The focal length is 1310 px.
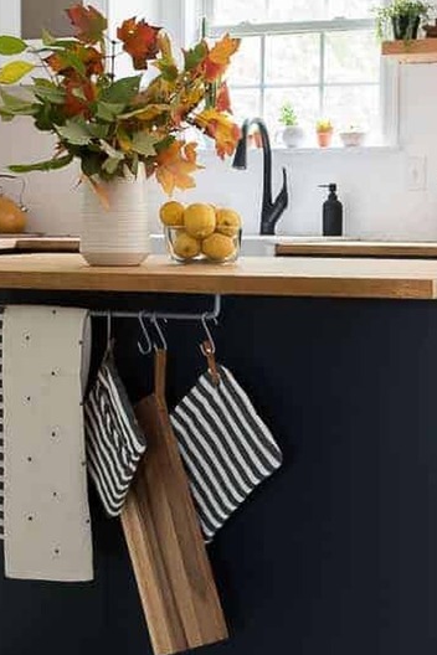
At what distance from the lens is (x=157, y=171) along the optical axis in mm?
2578

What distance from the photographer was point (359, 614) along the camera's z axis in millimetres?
2224

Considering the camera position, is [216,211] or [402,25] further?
[402,25]

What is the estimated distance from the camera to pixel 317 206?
5076 millimetres

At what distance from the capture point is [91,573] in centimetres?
241

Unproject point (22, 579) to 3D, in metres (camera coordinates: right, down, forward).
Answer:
(-0.38, 0.49, 2.53)

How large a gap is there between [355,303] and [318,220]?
2918 millimetres

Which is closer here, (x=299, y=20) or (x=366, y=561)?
(x=366, y=561)

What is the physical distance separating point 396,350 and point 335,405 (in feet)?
0.49

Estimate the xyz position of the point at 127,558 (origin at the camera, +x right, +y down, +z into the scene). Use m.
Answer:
(-0.17, 0.43, 2.44)

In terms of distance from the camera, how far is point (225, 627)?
2323 millimetres

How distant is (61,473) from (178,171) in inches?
24.8

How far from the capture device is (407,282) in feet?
6.79

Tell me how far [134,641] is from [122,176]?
2.97 ft

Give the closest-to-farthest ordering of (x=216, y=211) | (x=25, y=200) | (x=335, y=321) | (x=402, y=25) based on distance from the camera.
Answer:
1. (x=335, y=321)
2. (x=216, y=211)
3. (x=402, y=25)
4. (x=25, y=200)

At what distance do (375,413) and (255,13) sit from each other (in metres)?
3.48

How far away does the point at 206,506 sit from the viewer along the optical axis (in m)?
2.31

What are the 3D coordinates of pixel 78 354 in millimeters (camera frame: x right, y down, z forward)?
(-253, 49, 2376)

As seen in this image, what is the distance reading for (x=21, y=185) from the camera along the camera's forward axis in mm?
5589

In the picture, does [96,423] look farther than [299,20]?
No

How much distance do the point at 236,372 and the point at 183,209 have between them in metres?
0.47

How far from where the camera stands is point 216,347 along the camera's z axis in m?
2.33

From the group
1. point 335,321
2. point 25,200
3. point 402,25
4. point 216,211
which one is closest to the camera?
point 335,321
